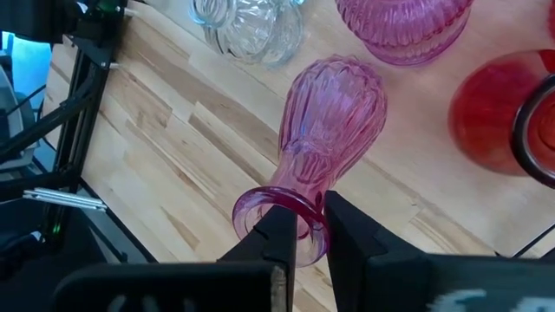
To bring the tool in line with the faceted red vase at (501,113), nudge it right.
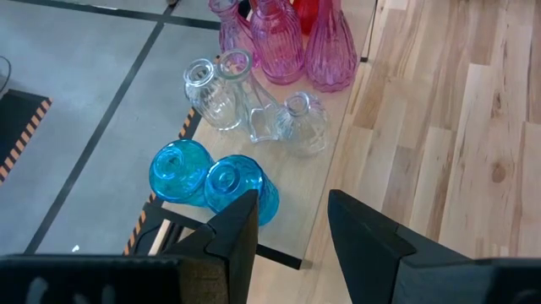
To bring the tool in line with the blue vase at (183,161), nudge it left.
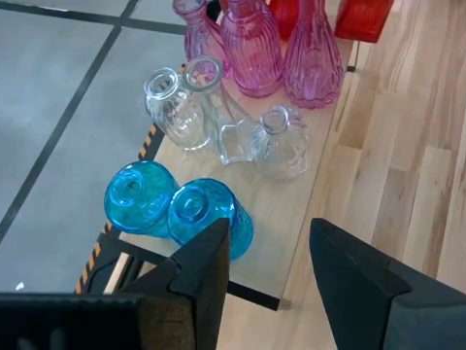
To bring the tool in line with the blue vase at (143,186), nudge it left.
